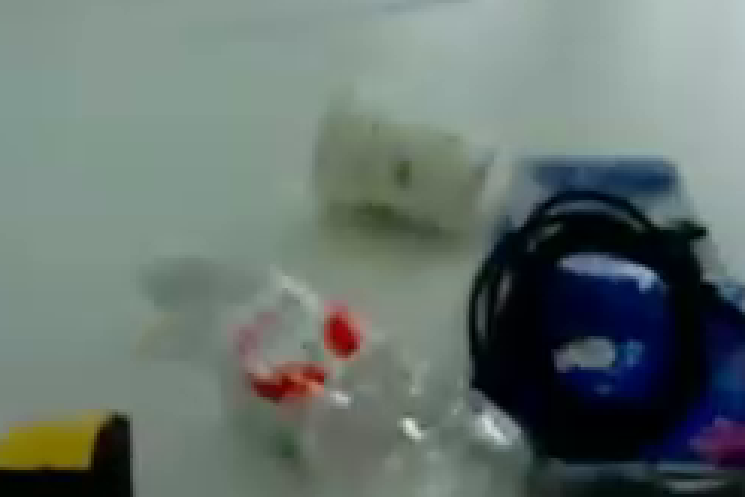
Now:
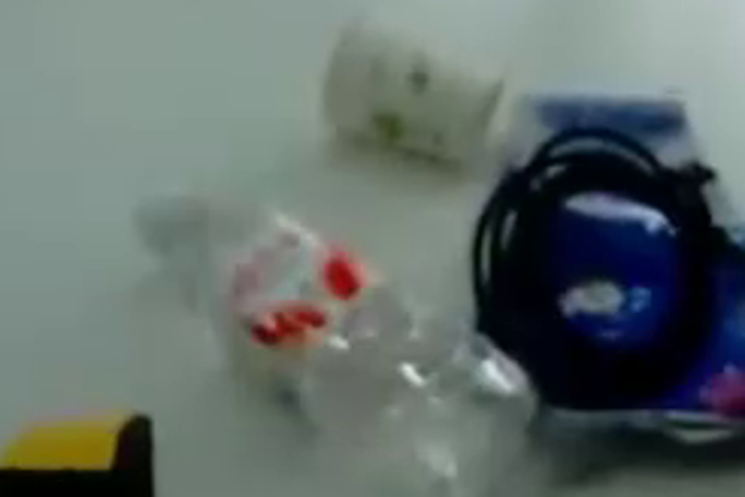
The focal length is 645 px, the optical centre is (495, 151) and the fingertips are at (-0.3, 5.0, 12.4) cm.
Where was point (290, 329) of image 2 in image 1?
[292, 386]
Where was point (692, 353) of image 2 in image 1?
[683, 406]
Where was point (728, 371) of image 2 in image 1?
[719, 422]
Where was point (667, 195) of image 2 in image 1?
[659, 253]
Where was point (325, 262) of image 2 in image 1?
[326, 320]
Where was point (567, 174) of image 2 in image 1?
[562, 234]
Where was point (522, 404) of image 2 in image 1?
[518, 457]
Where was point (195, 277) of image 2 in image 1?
[197, 334]
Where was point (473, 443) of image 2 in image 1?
[471, 495]
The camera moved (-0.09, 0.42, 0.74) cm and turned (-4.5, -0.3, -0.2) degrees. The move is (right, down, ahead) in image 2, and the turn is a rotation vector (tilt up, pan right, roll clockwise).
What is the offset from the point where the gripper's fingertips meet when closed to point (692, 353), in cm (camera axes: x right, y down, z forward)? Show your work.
Same point in image 1: (683, 406)
Lens distortion: too large to triangulate
Depth ~ 24.2 cm
Right of the camera ~ 7.9 cm
Down from the camera ~ 8.1 cm
From the fingertips = (right, down, depth) - fingertips = (7.9, 8.1, 24.2) - (-0.3, 5.0, 12.4) = (8.2, 3.1, 11.8) cm
Between the fingers? no
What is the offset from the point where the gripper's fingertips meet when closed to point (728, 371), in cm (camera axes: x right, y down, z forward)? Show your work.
Same point in image 1: (719, 422)
Lens distortion: too large to triangulate
Depth ~ 23.4 cm
Right of the camera ~ 9.3 cm
Down from the camera ~ 8.7 cm
From the fingertips = (right, down, depth) - fingertips = (9.3, 8.7, 23.4) - (-0.3, 5.0, 12.4) = (9.6, 3.7, 11.0) cm
Between the fingers? no
